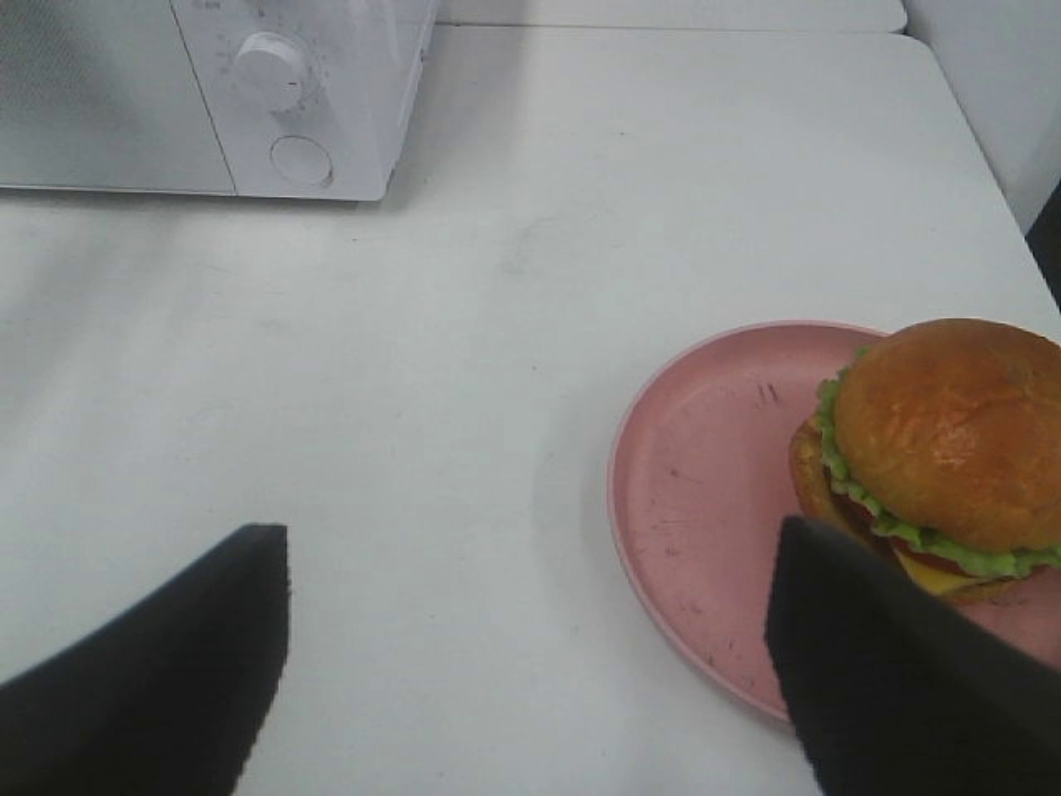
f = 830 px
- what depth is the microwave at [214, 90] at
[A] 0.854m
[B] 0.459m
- B
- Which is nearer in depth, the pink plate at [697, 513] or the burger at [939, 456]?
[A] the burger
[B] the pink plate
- A
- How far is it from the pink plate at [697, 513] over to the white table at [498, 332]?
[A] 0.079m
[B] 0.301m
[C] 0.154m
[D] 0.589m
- C
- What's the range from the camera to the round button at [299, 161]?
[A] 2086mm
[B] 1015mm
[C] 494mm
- C
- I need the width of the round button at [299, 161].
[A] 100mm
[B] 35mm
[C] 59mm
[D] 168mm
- B
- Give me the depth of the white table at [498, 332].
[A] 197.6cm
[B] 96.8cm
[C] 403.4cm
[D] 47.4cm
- D
